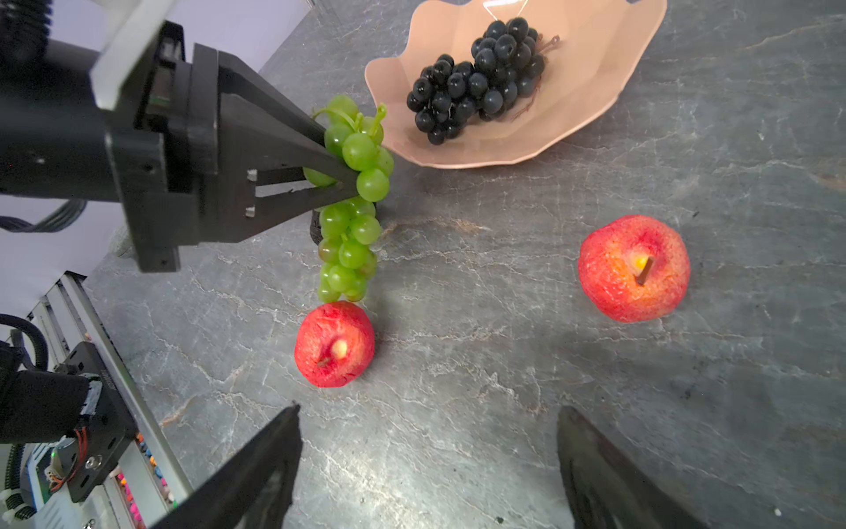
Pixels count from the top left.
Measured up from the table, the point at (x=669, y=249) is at 1.9 in.
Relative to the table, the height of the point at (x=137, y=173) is 7.3 in.
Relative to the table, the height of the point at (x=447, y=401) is 0.0 in.
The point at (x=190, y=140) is 7.1 in above the table.
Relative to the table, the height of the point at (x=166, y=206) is 6.8 in.
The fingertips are 4.9 in off the table.
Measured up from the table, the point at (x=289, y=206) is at 4.9 in.
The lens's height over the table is 8.8 in.
